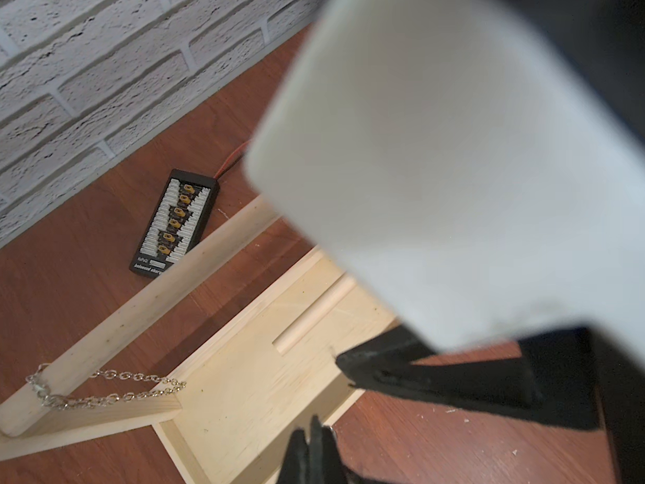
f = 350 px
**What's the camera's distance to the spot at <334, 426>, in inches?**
Close to 15.7 in.

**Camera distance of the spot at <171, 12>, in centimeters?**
I'd say 46.1 cm.

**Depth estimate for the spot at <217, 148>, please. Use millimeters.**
The spot at <217, 148> sits about 517 mm away.

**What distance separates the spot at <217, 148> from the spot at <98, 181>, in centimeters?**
My estimate is 17.7 cm.

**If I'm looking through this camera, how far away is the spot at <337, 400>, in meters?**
Estimated at 0.405 m.

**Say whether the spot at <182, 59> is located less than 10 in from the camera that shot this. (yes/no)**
No

